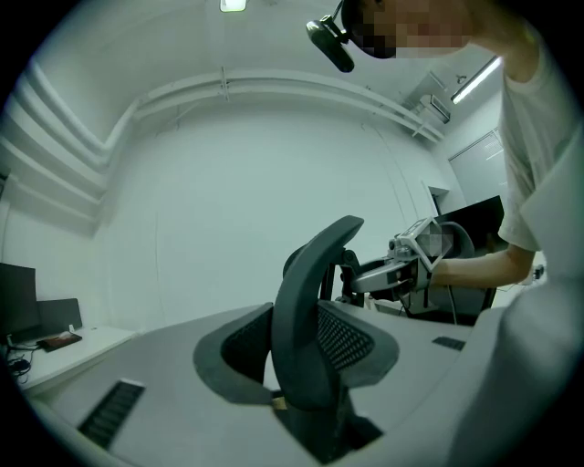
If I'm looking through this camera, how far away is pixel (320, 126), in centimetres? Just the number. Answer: 132.1
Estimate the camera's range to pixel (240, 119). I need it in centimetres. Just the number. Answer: 116.8
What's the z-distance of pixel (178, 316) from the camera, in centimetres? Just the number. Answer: 72.5
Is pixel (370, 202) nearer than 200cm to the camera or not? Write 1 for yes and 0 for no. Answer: 1
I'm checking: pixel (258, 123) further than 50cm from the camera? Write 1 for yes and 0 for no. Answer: 1
